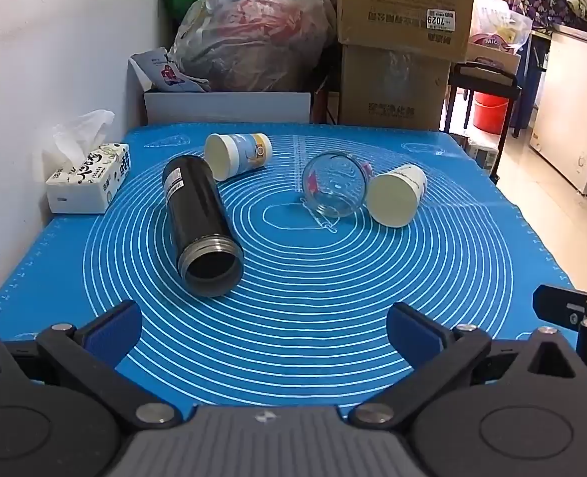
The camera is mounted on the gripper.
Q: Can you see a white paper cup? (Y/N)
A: Y
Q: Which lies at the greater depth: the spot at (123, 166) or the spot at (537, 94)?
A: the spot at (537, 94)
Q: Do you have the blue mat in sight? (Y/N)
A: Y
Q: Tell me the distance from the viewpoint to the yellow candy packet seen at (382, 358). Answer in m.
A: not in view
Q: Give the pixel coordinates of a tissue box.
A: (88, 179)
